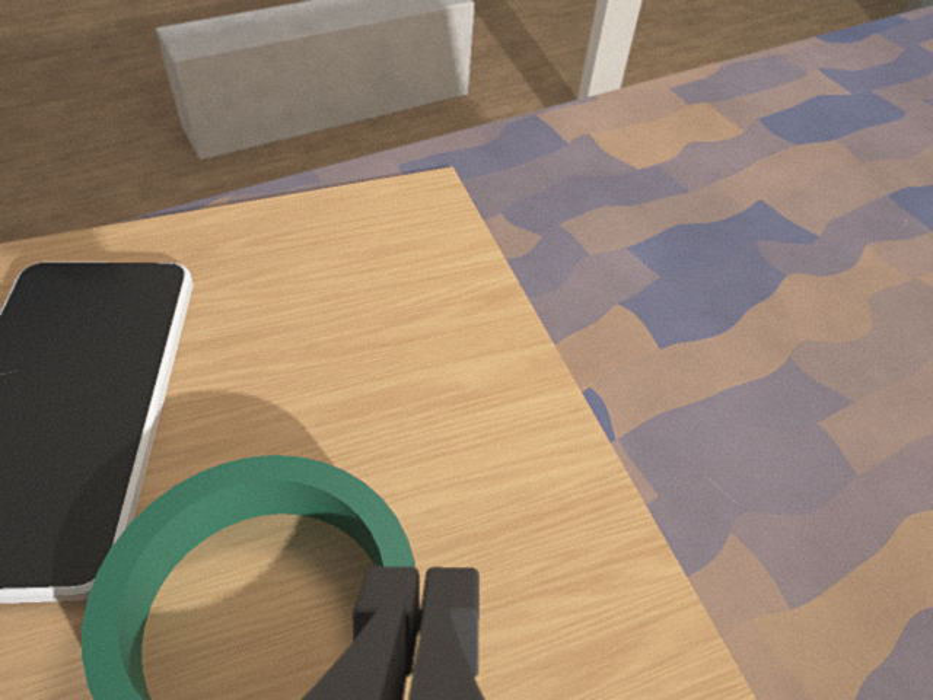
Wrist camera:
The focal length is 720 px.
So if I just push forward from here, do I pass within 40 mm of the roll of tape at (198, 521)?
(A) No
(B) Yes

(A) No

how far do I still have to push forward to be even with the phone
(A) 135 mm
(B) 64 mm

(A) 135 mm

how far in front of the tool tip is the roll of tape, along the approach
(A) 403 mm
(B) 255 mm
(C) 161 mm
(D) 102 mm

(D) 102 mm

